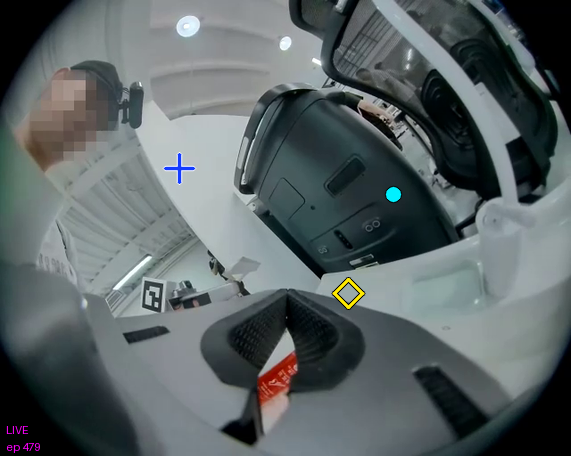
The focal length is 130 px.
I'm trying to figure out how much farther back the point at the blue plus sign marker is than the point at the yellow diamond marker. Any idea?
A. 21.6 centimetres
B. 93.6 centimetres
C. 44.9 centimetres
A.
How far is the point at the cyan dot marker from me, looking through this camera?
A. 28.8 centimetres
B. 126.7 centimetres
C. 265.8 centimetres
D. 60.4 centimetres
A.
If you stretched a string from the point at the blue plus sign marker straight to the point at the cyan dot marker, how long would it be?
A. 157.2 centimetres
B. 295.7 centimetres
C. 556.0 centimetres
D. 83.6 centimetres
D.
